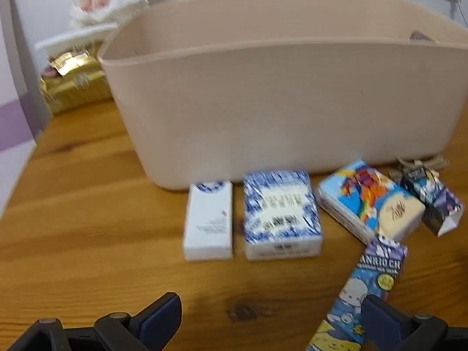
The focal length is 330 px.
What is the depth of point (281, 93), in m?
0.186
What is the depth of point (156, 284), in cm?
20.3
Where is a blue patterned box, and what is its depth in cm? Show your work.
Pixel: (282, 215)
Endpoints: (244, 217), (318, 213)
Size in the image = sqrt((318 - 244)**2 + (217 - 213)**2) = 74 px
Actual size ~ 4.8 cm
Depth = focal length * actual size / size in the image = 330 * 4.8 / 74 = 21.4 cm
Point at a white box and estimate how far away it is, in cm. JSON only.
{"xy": [209, 219], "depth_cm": 21.7}
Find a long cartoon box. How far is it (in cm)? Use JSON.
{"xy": [353, 311], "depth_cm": 16.3}
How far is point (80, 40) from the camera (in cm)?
33.2
